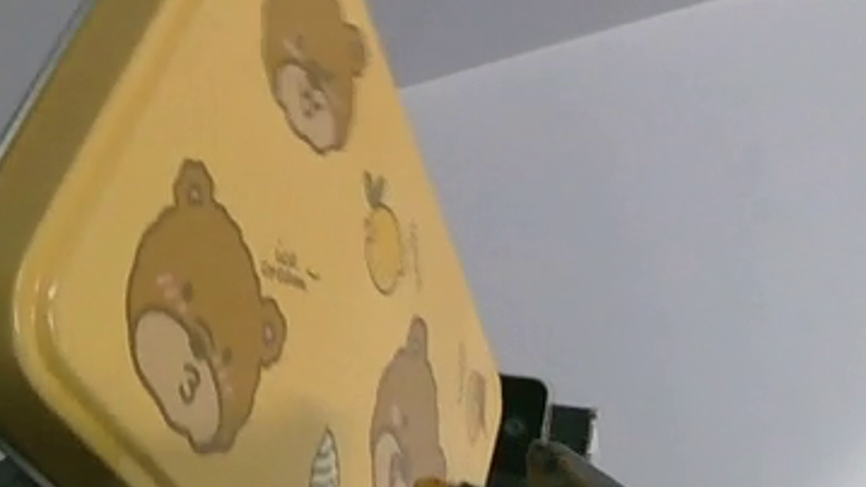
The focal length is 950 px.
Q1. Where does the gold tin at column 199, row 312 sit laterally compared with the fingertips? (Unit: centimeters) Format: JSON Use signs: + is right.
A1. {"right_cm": -1.1}

